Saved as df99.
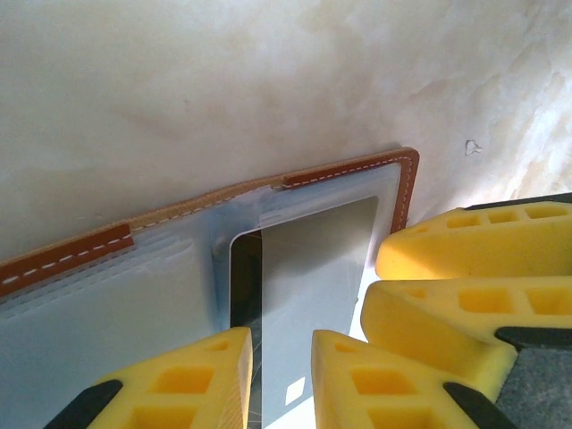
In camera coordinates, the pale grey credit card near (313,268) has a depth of 11.5 centimetres.
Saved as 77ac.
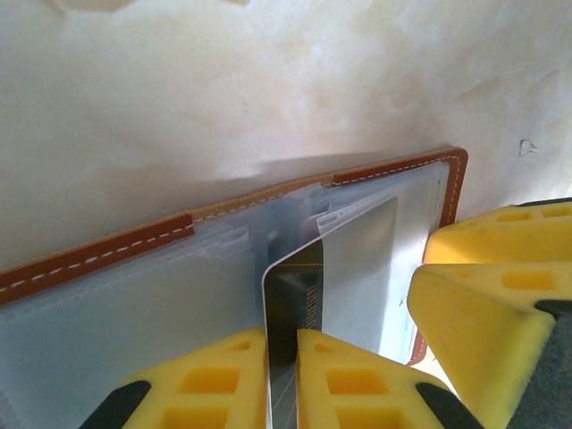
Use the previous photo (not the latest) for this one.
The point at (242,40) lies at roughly 7.8 centimetres from the camera.
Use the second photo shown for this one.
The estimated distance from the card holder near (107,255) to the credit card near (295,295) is 4.5 centimetres.
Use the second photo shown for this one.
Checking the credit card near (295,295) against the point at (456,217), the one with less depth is the credit card near (295,295).
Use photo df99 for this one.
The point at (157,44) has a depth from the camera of 6.9 centimetres.
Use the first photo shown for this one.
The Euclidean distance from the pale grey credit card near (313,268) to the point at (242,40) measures 7.0 centimetres.
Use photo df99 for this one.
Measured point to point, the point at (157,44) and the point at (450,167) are 12.9 centimetres apart.
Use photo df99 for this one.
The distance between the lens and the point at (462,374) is 6.8 centimetres.
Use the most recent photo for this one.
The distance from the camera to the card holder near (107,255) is 7.9 centimetres.
